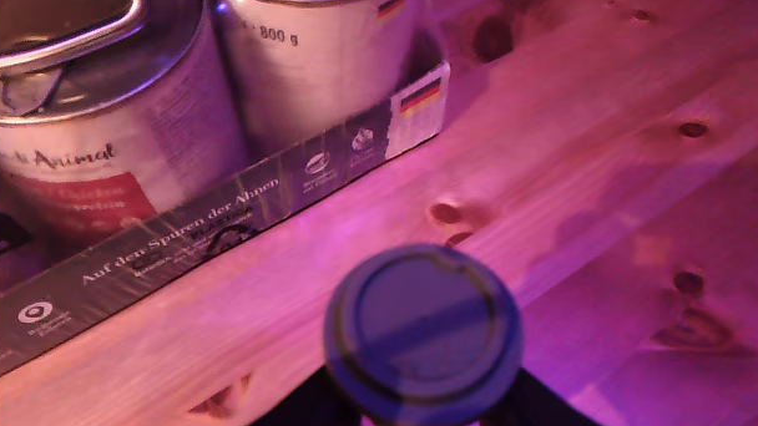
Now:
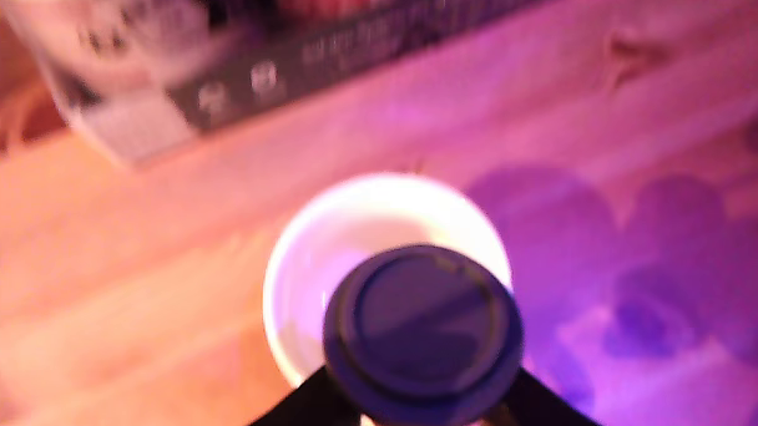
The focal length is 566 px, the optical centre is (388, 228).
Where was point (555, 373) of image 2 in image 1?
out of view
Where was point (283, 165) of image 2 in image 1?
[79, 407]
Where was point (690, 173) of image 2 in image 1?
[535, 334]
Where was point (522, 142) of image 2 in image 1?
hidden
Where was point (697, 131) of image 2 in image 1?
[533, 287]
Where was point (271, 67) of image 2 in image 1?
[45, 302]
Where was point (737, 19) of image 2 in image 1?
[546, 170]
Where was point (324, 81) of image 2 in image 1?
[124, 298]
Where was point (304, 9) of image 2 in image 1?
[78, 231]
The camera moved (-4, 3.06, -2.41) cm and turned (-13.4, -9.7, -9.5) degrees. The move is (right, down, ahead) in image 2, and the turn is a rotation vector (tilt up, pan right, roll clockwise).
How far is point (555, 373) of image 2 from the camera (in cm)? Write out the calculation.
Match in image 1: out of view, so can't triangulate
Estimated depth ~ 26.1 cm
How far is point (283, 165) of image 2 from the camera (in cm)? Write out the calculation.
Match in image 1: (79, 407)
Lens distortion: small
With the camera's turn undone = (79, 407) rotated by (13.4, 9.7, 9.5) degrees = (190, 222)
Disparity in x = 190 - 283 = -93 px
Pixels from centre = 190 - 388 = -198 px
Depth = (focal length * move right - pixels from centre * move ahead) / disparity = (566 * (-4) - (-198) * (-2.41)) / (-93) = (-2264 - 477.18) / (-93) = -2741.18 / (-93) = 29.5 cm
